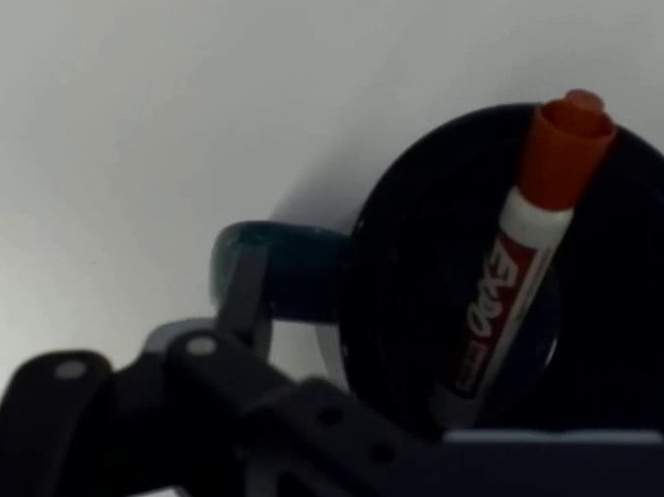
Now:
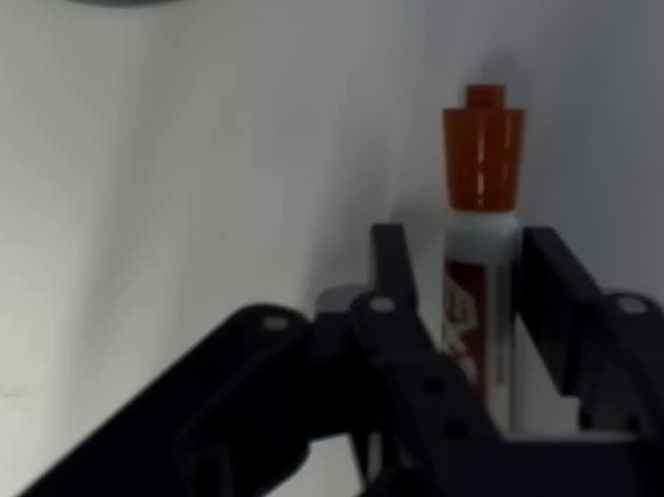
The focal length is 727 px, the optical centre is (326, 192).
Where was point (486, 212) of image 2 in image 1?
moved
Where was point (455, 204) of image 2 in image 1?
moved
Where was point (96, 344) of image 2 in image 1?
out of view
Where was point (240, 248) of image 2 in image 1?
out of view
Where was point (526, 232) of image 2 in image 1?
on the gripper
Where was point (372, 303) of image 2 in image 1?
on the gripper
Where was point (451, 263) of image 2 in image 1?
moved
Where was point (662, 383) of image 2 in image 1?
on the gripper
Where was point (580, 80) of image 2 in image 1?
out of view
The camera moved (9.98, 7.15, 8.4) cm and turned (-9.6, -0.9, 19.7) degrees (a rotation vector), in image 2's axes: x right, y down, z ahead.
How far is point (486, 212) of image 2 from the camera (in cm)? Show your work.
In image 1: it moved, so can't triangulate
Depth by eye ~ 16.1 cm
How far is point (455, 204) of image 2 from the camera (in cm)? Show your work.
In image 1: it moved, so can't triangulate
Depth by eye ~ 16.5 cm
